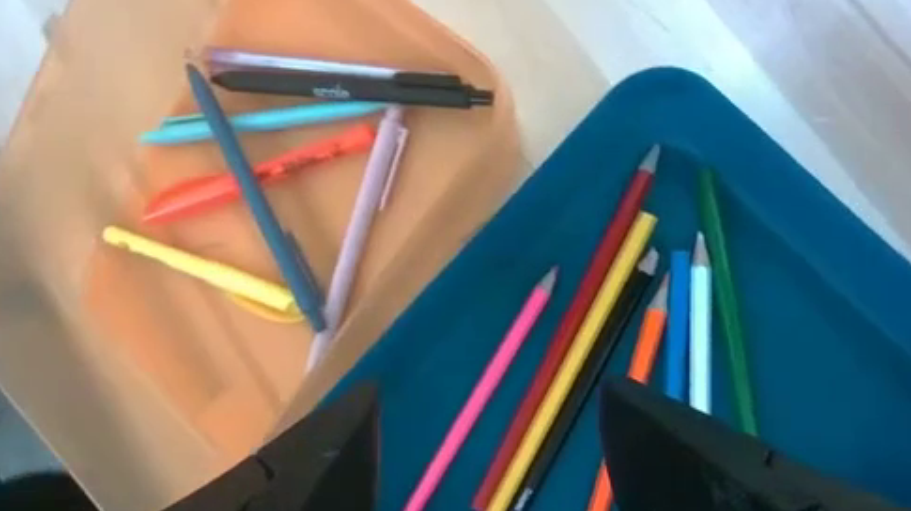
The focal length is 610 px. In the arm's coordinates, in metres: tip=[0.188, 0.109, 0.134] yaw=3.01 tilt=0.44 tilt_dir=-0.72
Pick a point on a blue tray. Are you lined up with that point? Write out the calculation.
Blue tray: pixel (881, 384)
Going straight down, the gripper lands at: (591, 298)
Gap right in the picture: about 0.102 m
Gap up in the picture: about -0.027 m
Picture right, in the arm's axes = (cos(yaw), sin(yaw)) = (cos(3.01), sin(3.01)) = (-0.991, 0.131)
Picture up, in the arm's axes = (-sin(yaw), cos(yaw)) = (-0.131, -0.991)
Move = gap right * picture right + gap up * picture up = 0.102 * (-0.991, 0.131) + (-0.027) * (-0.131, -0.991) = (-0.098, 0.040) m
New position = tip + move = (0.188, 0.109) + (-0.098, 0.040) = (0.090, 0.149) m
Distance to move = sqrt((-0.098)^2 + 0.040^2) = 0.106 m
Lined up (within 0.02 m)? 0.106 >= 0.02, so no
